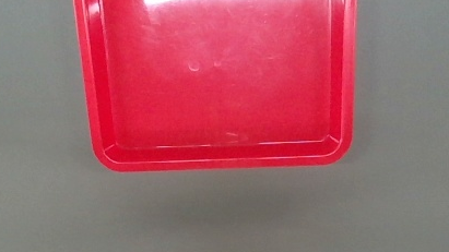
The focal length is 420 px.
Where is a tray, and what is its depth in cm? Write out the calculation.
Location: (216, 50)
Opposite edges: (82, 63), (353, 51)
Apparent size = sqrt((353 - 82)^2 + (63 - 51)^2) = 271 px
True size: about 33.0 cm
Depth = focal length * true size / apparent size = 420 * 33.0 / 271 = 51.1 cm
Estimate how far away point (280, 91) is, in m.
0.55
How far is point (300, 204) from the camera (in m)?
0.59
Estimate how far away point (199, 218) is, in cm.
60.4
